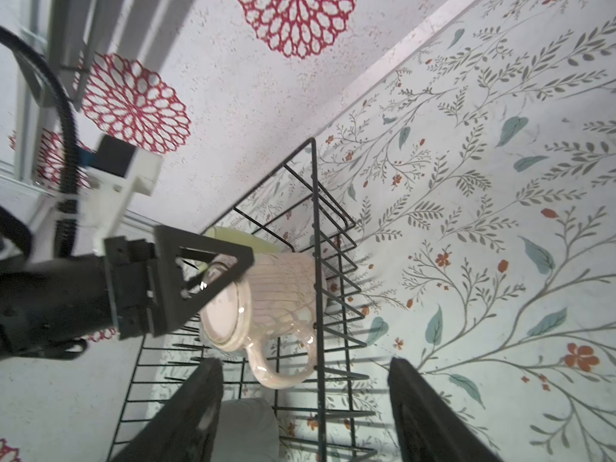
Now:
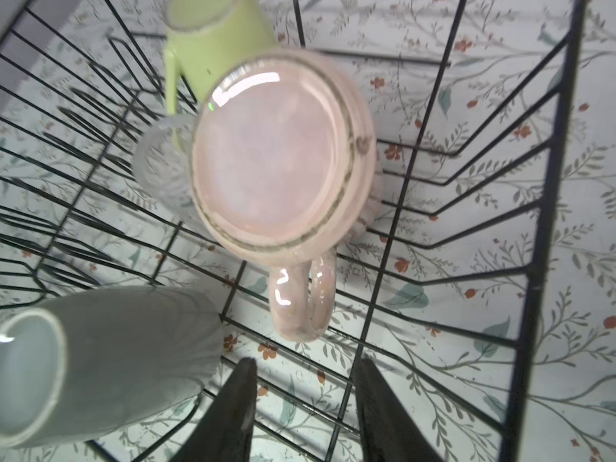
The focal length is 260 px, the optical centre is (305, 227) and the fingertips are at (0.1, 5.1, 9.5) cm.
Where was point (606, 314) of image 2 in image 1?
[497, 262]
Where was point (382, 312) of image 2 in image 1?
[365, 351]
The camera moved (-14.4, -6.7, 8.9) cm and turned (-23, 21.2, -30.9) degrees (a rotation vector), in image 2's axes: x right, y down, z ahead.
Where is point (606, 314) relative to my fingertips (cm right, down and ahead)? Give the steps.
Same point in image 1: (497, 262)
Lens distortion: small
Without the rotation = (497, 262) rotated by (23, -21.2, 30.9) degrees = (365, 218)
Parallax in x = 365 - 606 = -241 px
Pixels from centre = 365 - 305 = 60 px
Depth = (focal length * move right - pixels from centre * move ahead) / parallax = (260 * (-14.4) - 60 * 8.9) / (-241) = (-3744 - 534) / (-241) = -4278 / (-241) = 17.8 cm
Right of the camera ≈ 20.7 cm
Down from the camera ≈ 5.6 cm
Offset = (right, down, depth) - fingertips = (20.7, 5.6, 17.8) - (0.1, 5.1, 9.5) = (20.6, 0.5, 8.3) cm
Between the fingers? no
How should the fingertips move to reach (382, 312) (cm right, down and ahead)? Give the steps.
Same point in image 1: (365, 351)
Lens distortion: small
Without the rotation = (365, 351) rotated by (23, -21.2, 30.9) degrees = (230, 230)
Parallax in x = 230 - 382 = -152 px
Pixels from centre = 230 - 305 = -75 px
Depth = (focal length * move right - pixels from centre * move ahead) / parallax = (260 * (-14.4) - (-75) * 8.9) / (-152) = (-3744 - (-667.5)) / (-152) = -3076.5 / (-152) = 20.2 cm
Right of the camera ≈ 6.0 cm
Down from the camera ≈ 6.2 cm
Offset = (right, down, depth) - fingertips = (6.0, 6.2, 20.2) - (0.1, 5.1, 9.5) = (5.9, 1.1, 10.7) cm
Between the fingers? no
